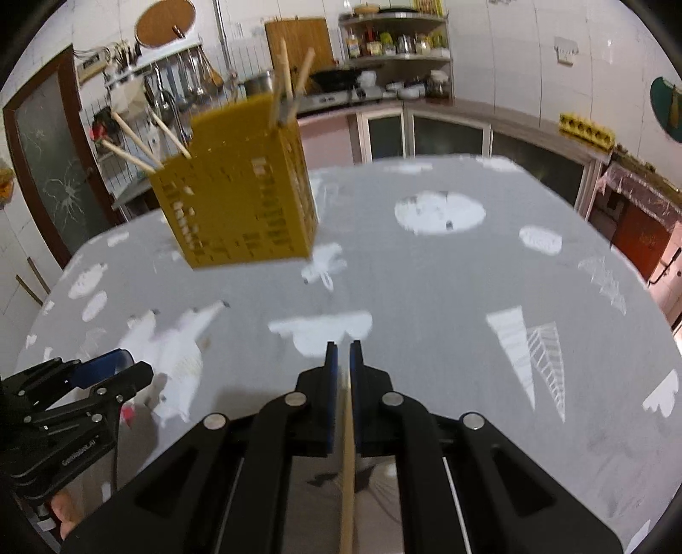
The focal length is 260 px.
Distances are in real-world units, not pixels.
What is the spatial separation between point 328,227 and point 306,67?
177mm

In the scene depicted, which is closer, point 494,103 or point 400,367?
point 400,367

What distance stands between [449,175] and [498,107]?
4.580 feet

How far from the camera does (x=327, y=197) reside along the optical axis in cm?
34.4

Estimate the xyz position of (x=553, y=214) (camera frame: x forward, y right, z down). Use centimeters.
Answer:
(26.3, 28.8, -8.8)

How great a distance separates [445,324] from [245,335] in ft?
0.513

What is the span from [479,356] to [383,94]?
1.532 metres

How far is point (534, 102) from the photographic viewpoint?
37.51 inches

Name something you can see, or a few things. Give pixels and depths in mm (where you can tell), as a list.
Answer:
- yellow slotted utensil holder [243,200]: 223 mm
- kitchen counter [469,115]: 926 mm
- wooden chopstick [346,448]
- round table [426,277]: 219 mm

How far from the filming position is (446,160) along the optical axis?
40.4cm

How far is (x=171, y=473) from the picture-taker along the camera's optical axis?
0.044 meters

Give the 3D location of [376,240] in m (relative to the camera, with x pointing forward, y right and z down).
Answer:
(0.265, 0.035, -0.040)

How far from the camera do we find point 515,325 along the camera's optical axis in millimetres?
167

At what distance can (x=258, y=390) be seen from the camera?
0.163 m

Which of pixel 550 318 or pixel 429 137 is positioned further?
pixel 429 137

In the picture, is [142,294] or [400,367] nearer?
[400,367]

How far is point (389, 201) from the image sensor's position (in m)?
0.319

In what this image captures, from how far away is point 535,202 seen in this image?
289 millimetres
